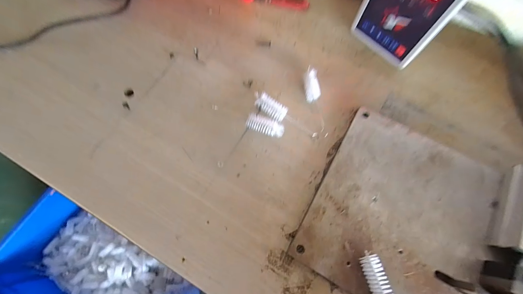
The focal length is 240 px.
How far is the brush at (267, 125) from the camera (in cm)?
32.8
